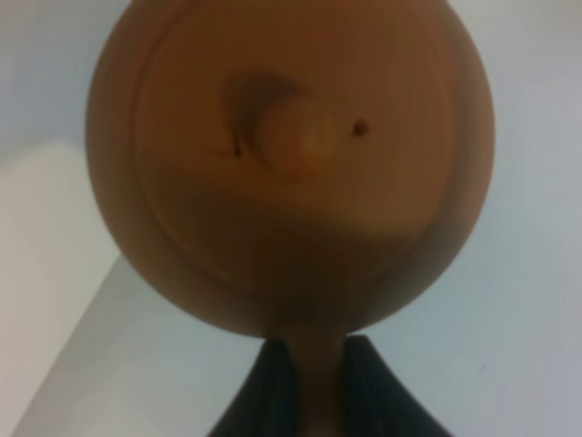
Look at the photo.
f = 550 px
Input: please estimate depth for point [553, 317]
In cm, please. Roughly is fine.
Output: 31
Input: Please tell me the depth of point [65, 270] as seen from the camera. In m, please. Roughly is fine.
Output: 0.30
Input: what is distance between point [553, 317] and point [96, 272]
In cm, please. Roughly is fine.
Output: 26
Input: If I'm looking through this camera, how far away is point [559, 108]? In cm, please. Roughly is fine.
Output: 26
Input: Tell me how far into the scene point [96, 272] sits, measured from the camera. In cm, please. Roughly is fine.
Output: 33
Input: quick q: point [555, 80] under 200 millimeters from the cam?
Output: No.
